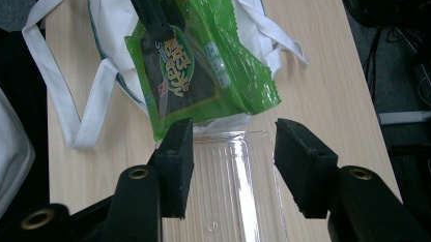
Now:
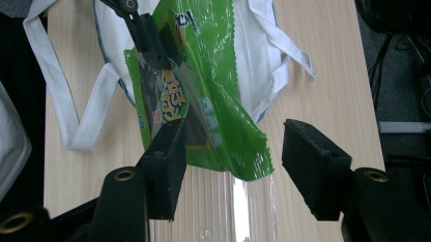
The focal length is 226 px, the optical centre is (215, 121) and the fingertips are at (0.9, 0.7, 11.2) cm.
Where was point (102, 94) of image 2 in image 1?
[101, 90]
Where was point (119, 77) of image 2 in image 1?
[117, 71]
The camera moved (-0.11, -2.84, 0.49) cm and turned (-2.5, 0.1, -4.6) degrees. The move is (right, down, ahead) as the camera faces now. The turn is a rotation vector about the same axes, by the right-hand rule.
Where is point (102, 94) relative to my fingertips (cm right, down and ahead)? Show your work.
In image 1: (101, 90)
Lens distortion: small
With the camera's turn undone = (101, 90) rotated by (2.5, -0.1, 4.6) degrees = (103, 71)
Shift in y = 71 - 94 = -23 px
Pixels from centre = 71 - 121 = -50 px
Depth = (focal length * move down - pixels from centre * move ahead) / shift = (226 * (-2.84) - (-50) * 0.49) / (-23) = (-641.84 - (-24.5)) / (-23) = -617.34 / (-23) = 26.8 cm
Right of the camera ≈ -13.5 cm
Down from the camera ≈ -3.3 cm
Offset = (right, down, depth) - fingertips = (-13.5, -3.3, 26.8) - (0.9, 0.7, 11.2) = (-14.4, -4.0, 15.6) cm
Would closing now pinch that exact spot? no
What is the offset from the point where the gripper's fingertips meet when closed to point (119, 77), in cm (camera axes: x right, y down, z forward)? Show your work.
In image 1: (117, 71)
Lens distortion: small
With the camera's turn undone = (117, 71) rotated by (2.5, -0.1, 4.6) degrees = (120, 53)
Shift in y = 53 - 77 = -24 px
Pixels from centre = 53 - 121 = -68 px
Depth = (focal length * move down - pixels from centre * move ahead) / shift = (226 * (-2.84) - (-68) * 0.49) / (-24) = (-641.84 - (-33.32)) / (-24) = -608.52 / (-24) = 25.4 cm
Right of the camera ≈ -10.8 cm
Down from the camera ≈ -5.1 cm
Offset = (right, down, depth) - fingertips = (-10.8, -5.1, 25.4) - (0.9, 0.7, 11.2) = (-11.7, -5.8, 14.2) cm
Would closing now pinch that exact spot? no
